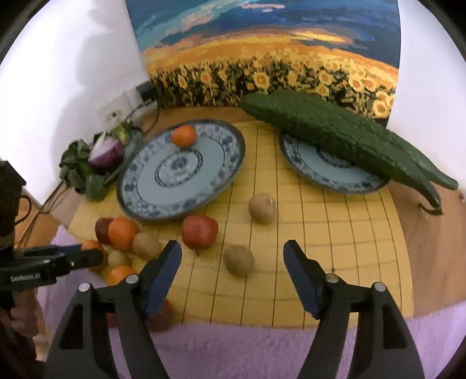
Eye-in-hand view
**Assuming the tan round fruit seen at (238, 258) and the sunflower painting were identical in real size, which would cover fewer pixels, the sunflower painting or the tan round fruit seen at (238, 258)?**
The sunflower painting.

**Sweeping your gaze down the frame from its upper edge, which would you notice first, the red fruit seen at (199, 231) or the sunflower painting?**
The sunflower painting.

